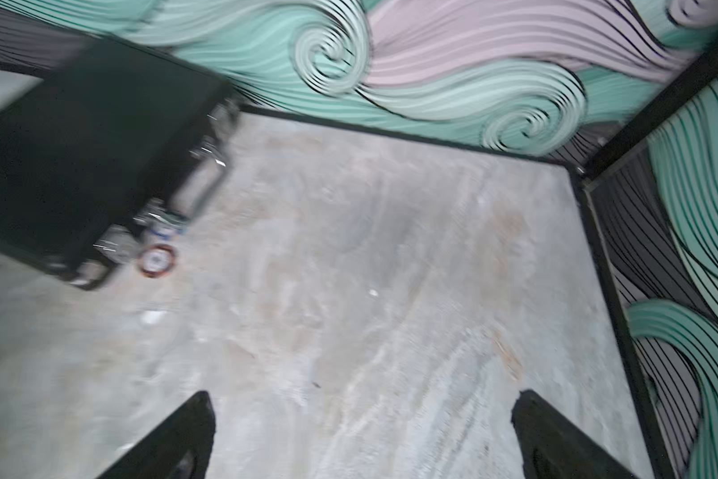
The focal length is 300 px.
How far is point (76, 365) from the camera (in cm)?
29.6
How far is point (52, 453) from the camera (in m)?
0.259
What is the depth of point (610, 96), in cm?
45.6
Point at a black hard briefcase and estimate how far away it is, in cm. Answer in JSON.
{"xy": [61, 158], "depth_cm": 32.9}
